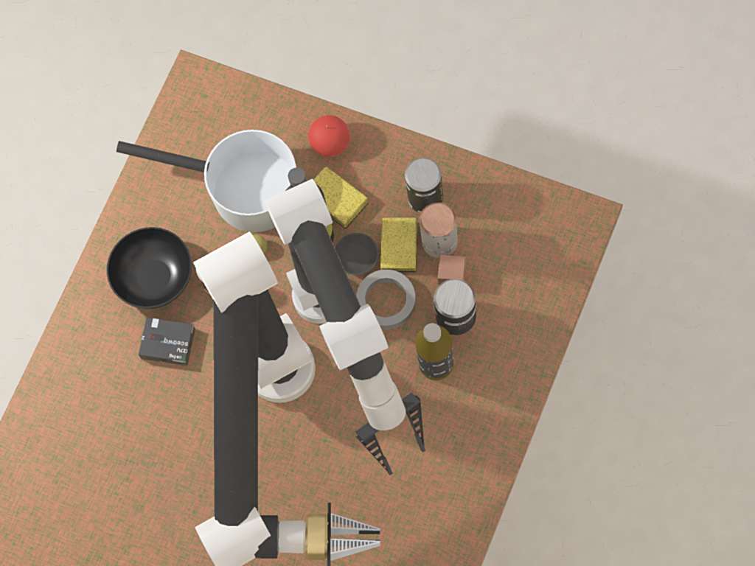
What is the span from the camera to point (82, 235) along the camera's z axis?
14.107 ft

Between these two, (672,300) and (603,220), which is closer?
(603,220)

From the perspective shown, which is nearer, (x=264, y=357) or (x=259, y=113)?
(x=264, y=357)

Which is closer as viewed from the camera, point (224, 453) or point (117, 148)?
point (224, 453)

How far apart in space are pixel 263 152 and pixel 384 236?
297 mm

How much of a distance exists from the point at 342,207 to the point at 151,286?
0.39 metres

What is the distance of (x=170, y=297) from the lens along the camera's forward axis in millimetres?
3328

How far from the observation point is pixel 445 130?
170.33 inches

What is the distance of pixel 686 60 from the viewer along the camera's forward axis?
4.34m

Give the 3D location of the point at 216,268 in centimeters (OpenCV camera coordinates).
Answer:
(-25.9, -2.3, 289.8)

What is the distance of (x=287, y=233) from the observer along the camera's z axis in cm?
276.0

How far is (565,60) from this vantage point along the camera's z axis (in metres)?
4.37

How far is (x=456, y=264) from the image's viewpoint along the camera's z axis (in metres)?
3.28

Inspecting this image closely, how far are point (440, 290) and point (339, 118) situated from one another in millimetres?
414

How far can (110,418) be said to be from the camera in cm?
327.9

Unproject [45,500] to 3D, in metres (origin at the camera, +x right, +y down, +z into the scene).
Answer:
(-0.597, 0.390, 3.237)

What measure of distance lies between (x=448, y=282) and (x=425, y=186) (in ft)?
0.60

